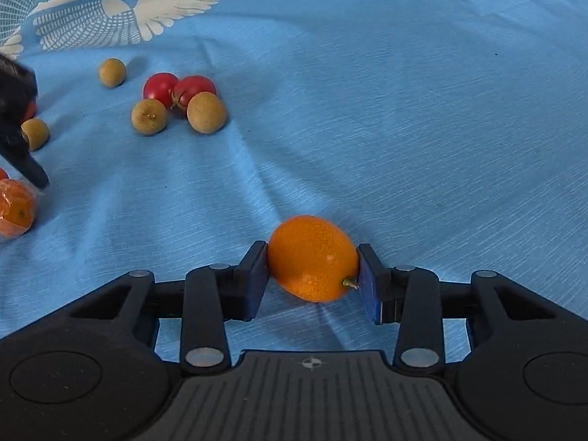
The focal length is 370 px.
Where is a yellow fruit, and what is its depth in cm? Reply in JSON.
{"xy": [150, 115], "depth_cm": 24.1}
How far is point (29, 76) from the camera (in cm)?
15.2
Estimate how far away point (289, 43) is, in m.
0.314
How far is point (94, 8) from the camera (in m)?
0.397
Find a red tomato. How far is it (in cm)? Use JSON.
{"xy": [196, 84], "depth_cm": 25.6}
